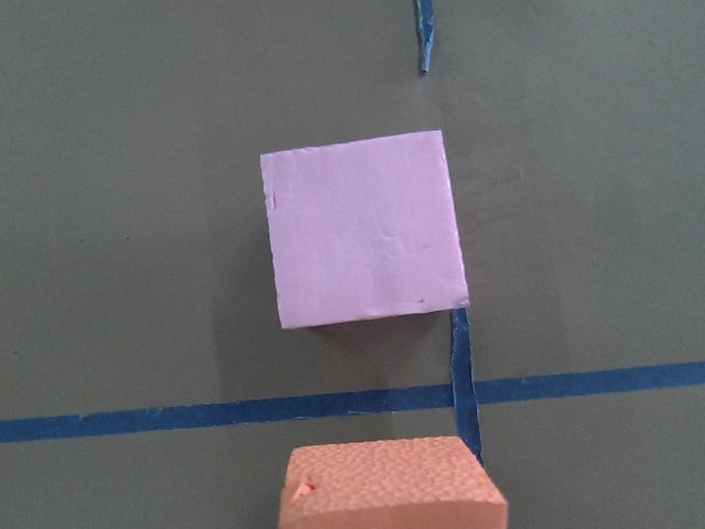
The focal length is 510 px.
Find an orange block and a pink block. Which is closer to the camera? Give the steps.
Orange block: at (402, 484), depth ≈ 13.0 cm
Pink block: at (360, 214), depth ≈ 17.1 cm
Depths: 13.0 < 17.1
Answer: orange block
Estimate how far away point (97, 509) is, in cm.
22.0
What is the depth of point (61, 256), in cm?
23.4
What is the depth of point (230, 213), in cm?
23.4
